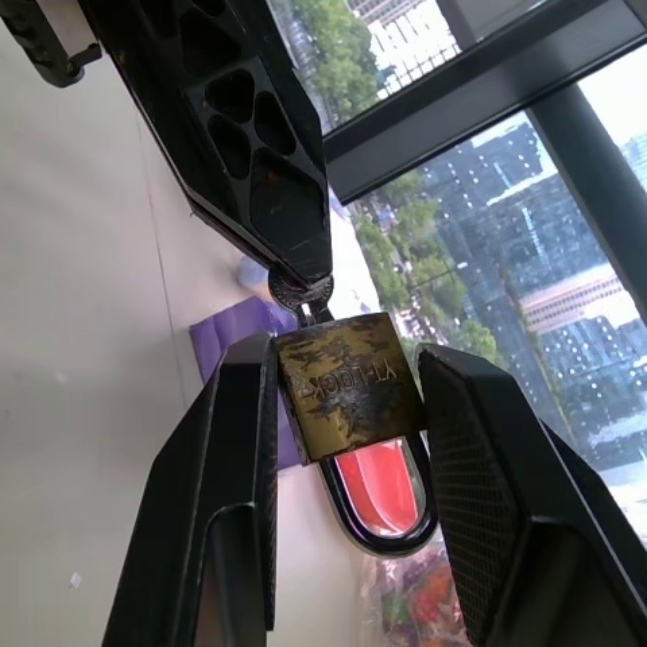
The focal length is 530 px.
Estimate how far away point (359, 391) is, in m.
0.097
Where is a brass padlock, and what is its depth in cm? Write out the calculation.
Position in the image: (353, 398)
Edges: (330, 323), (366, 444)
Span in pixels = sqrt((366 - 330)^2 + (444 - 323)^2) = 126 px
Physical span: about 2.4 cm
Depth = focal length * physical span / span in pixels = 530 * 2.4 / 126 = 10.1 cm
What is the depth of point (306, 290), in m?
0.111
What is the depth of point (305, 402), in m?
0.096
